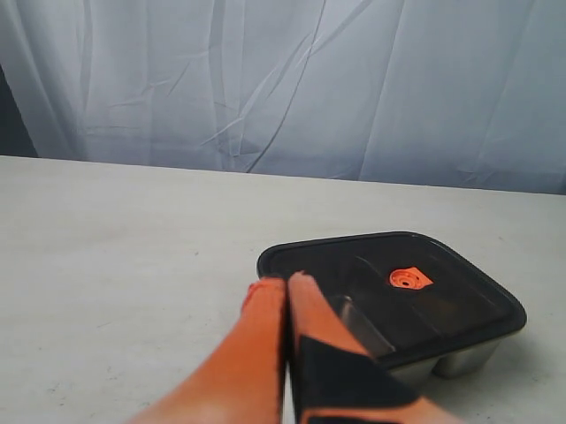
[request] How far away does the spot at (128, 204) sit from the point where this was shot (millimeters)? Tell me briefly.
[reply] About 565 mm from the camera.
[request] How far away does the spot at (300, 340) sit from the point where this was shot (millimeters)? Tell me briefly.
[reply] About 85 mm from the camera.
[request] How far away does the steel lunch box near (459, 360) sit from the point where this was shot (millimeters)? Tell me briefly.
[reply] About 370 mm from the camera.
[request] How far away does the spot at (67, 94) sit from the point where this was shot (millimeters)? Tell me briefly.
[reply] About 698 mm from the camera.
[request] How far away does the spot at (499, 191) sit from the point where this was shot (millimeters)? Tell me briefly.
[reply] About 953 mm from the camera.
